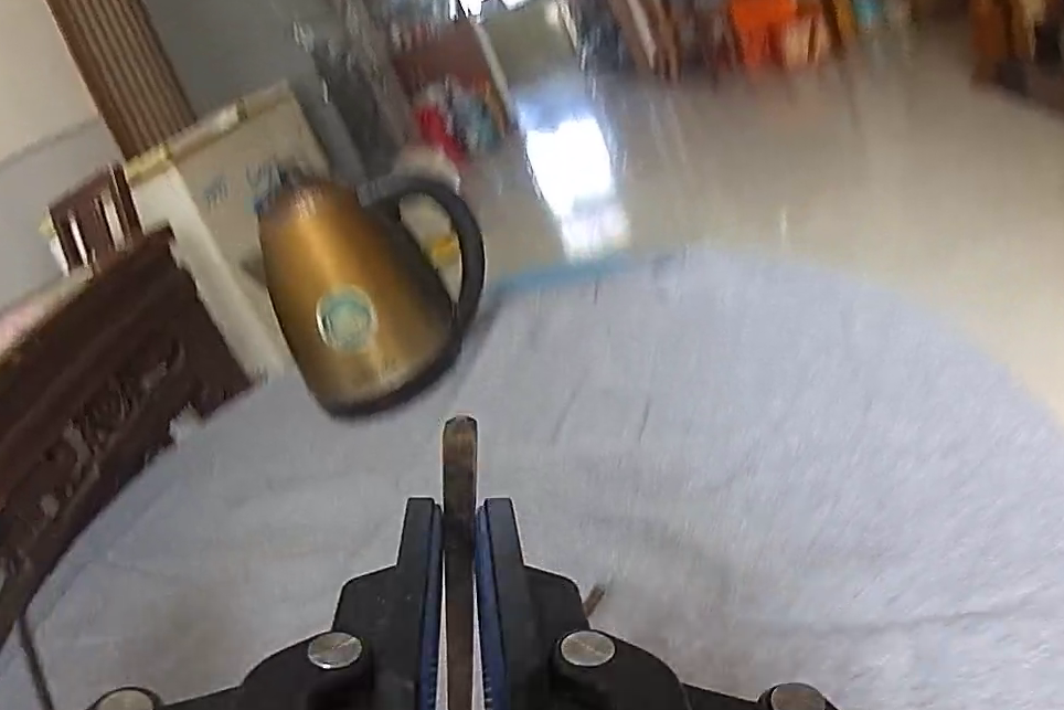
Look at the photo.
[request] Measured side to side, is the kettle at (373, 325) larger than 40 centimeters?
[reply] no
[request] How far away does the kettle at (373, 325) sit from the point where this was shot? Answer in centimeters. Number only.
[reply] 60.8
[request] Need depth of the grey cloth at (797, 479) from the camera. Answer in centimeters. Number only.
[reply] 36.6
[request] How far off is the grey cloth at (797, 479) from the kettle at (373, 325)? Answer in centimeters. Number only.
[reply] 38.1
